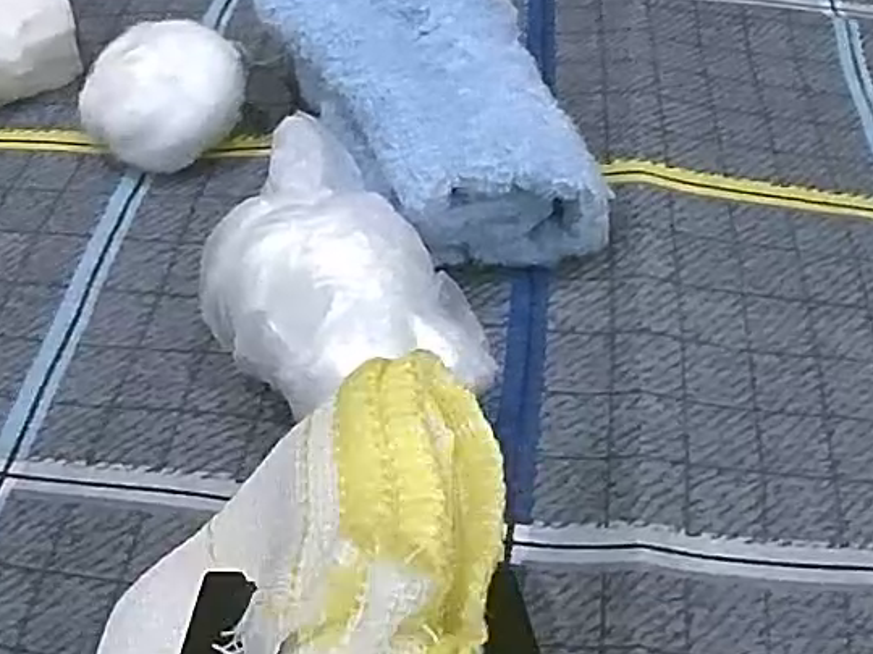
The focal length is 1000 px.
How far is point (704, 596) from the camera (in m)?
0.173
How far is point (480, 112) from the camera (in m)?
0.216
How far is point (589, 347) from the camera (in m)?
0.215
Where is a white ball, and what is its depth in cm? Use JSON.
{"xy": [164, 91], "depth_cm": 24.4}
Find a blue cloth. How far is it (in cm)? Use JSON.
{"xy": [414, 68], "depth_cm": 22.6}
